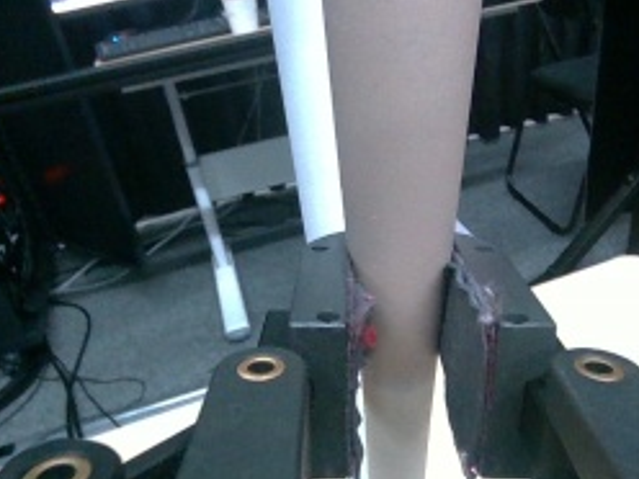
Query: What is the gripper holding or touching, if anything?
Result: A brown tube
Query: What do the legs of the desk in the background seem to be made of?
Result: Metal
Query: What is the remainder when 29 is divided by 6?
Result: Five
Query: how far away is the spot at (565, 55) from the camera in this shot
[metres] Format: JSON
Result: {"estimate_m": 1.955}
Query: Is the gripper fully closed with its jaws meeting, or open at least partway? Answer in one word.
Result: Open
